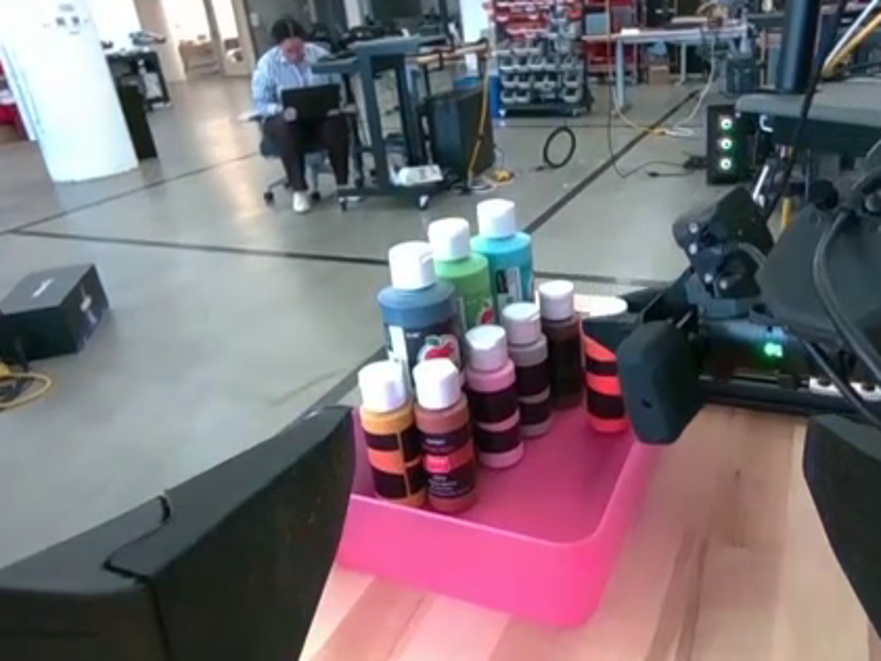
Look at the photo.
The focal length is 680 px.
1. In the wrist camera image, what side-to-side and up-down translation aligns the tool tip with the tray at x=515, y=546? (Unit: cm) Use signs: + is right and down.
[-1.3, 16.1]
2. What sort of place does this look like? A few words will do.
An open workshop or robotics lab
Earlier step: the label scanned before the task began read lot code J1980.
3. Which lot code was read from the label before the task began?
Lot code J1980
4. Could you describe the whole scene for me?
A pink tray holding a group of colorful bottles, most with white caps, sits on a light wooden surface, with dark robot parts around it. Behind it is a large room with a gray floor, where a person sits with a laptop near workbenches, cables and storage racks.
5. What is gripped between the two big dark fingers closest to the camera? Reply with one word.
Nothing
6. From the tips of the fingers, how far forward along the approach axis is the tray at x=515, y=546? (Unit: cm)
17.7
